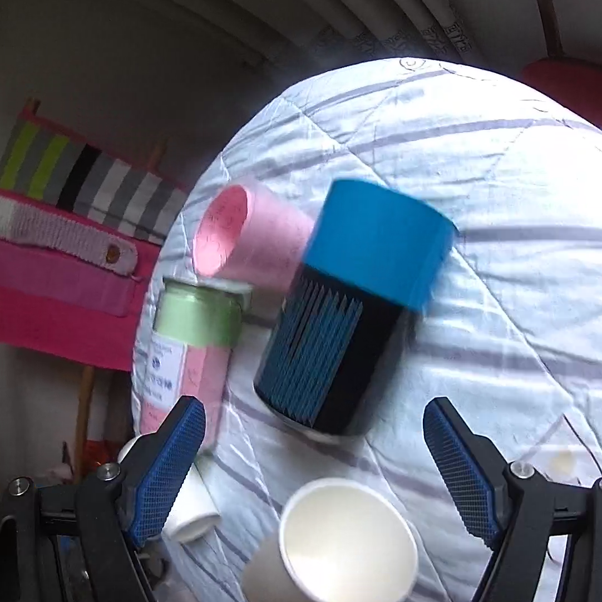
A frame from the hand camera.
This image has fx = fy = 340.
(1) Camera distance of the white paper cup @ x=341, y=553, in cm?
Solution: About 12.2 centimetres.
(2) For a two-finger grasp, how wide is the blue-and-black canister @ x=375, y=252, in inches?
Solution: About 1.9 inches.
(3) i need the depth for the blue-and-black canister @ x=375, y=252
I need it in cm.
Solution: About 12.8 centimetres.
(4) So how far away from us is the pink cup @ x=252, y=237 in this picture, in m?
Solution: About 0.178 metres.
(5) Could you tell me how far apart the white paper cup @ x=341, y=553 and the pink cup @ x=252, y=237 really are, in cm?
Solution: About 16.1 centimetres.
